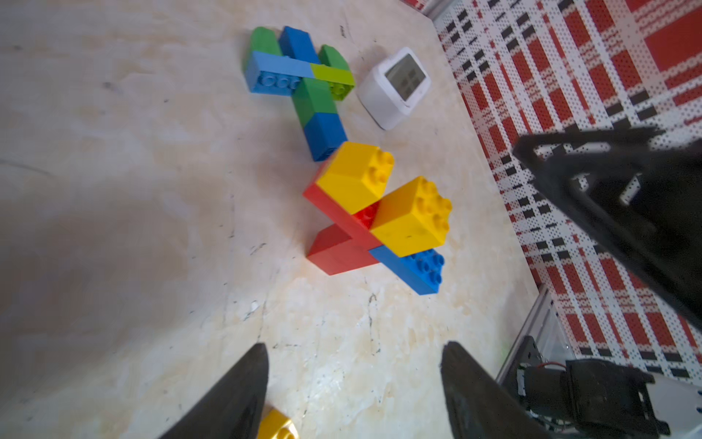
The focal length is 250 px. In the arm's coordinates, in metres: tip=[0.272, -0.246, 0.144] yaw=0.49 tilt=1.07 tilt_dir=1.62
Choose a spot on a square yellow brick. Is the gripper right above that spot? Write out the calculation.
Square yellow brick: at (410, 224)
Going straight down, the gripper lands at: (250, 350)
Gap right in the image ≈ 0.046 m
Gap up in the image ≈ 0.064 m
Image right, in the arm's axes = (cos(yaw), sin(yaw)) = (cos(0.49), sin(0.49)) = (0.882, 0.471)
Image up, in the arm's axes = (-sin(yaw), cos(yaw)) = (-0.471, 0.882)
Move = gap right * image right + gap up * image up = 0.046 * (0.882, 0.471) + 0.064 * (-0.471, 0.882) = (0.010, 0.078) m
Goal = tip + move = (0.272, -0.246) + (0.010, 0.078) = (0.282, -0.168) m
Length of the move = sqrt(0.010^2 + 0.078^2) = 0.079 m
Lined up (within 0.02 m)? 0.079 >= 0.02, so no
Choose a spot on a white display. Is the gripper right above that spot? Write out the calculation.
White display: at (396, 84)
Going straight down, the gripper lands at: (250, 350)
Gap right in the image ≈ 0.126 m
Gap up in the image ≈ 0.309 m
Image right, in the arm's axes = (cos(yaw), sin(yaw)) = (cos(0.49), sin(0.49)) = (0.882, 0.471)
Image up, in the arm's axes = (-sin(yaw), cos(yaw)) = (-0.471, 0.882)
Move = gap right * image right + gap up * image up = 0.126 * (0.882, 0.471) + 0.309 * (-0.471, 0.882) = (-0.034, 0.332) m
Goal = tip + move = (0.272, -0.246) + (-0.034, 0.332) = (0.238, 0.086) m
Length of the move = sqrt((-0.034)^2 + 0.332^2) = 0.334 m
Lined up (within 0.02 m)? 0.334 >= 0.02, so no
